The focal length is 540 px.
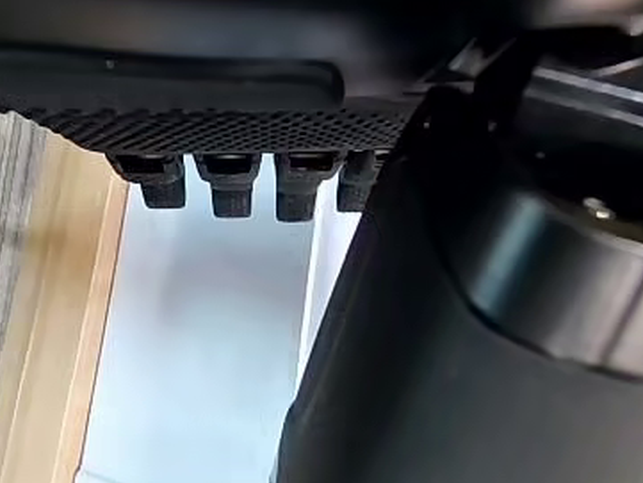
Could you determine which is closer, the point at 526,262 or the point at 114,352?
the point at 526,262

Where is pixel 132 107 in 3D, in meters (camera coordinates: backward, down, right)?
(-0.070, -0.018, -0.026)

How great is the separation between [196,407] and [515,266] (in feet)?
1.215

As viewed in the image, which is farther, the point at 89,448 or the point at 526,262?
the point at 89,448

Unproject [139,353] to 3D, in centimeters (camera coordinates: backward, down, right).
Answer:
(-45.6, 9.7, -15.6)

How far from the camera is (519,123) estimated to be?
61mm

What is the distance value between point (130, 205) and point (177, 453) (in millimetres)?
231

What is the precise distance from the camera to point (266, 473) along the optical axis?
33.6 cm

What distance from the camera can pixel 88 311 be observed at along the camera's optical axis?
502 mm

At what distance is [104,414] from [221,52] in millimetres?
495

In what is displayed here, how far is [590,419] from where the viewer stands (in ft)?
0.202

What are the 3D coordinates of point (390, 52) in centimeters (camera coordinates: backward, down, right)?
(-5.9, -2.1, 0.8)

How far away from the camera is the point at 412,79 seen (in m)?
0.064

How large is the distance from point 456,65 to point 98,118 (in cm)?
5.7

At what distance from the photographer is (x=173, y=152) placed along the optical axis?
0.344ft

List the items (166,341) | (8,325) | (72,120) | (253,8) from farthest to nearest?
(8,325), (166,341), (72,120), (253,8)

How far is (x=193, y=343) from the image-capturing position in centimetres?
40.5

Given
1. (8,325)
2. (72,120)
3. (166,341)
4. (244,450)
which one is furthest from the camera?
(8,325)

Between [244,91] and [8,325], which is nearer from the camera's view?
[244,91]

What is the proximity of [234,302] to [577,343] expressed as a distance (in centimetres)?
33.4

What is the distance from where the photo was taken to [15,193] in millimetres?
603

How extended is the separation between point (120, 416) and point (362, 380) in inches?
17.74

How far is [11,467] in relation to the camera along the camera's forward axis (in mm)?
538
